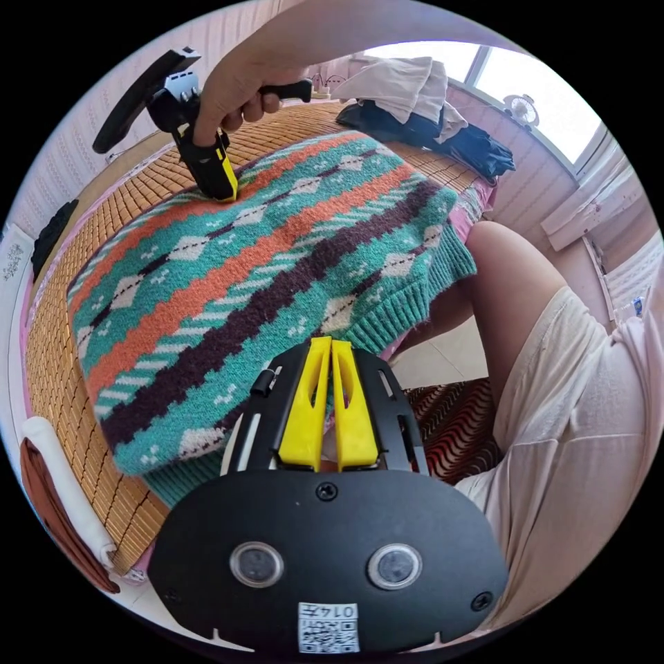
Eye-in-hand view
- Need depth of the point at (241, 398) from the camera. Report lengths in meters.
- The point at (241, 398) sits about 0.13 m away.
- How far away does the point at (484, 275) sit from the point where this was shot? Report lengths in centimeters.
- 26 cm or so.
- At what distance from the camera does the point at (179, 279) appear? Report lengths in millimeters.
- Looks like 140 mm.
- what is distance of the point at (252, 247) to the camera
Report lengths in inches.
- Somewhere near 7 in.
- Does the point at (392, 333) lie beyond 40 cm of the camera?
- No.
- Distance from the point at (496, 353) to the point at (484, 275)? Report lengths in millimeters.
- About 131 mm apart.
